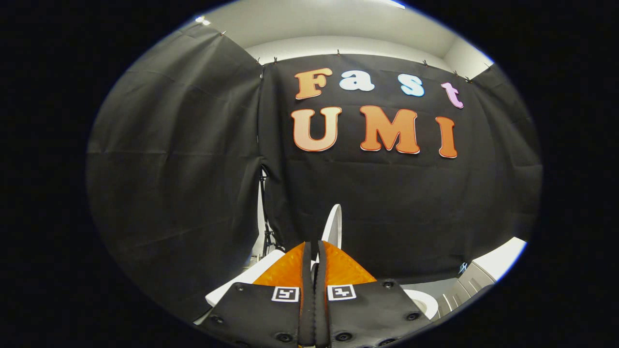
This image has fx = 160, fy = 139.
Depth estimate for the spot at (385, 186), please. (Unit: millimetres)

946 millimetres.

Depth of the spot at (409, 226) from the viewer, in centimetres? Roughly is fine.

91 centimetres.

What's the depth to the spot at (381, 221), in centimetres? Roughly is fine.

98 centimetres.

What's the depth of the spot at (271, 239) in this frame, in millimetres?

1429 millimetres.

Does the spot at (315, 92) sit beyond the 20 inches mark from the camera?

Yes.

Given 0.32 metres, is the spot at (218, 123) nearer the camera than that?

No.

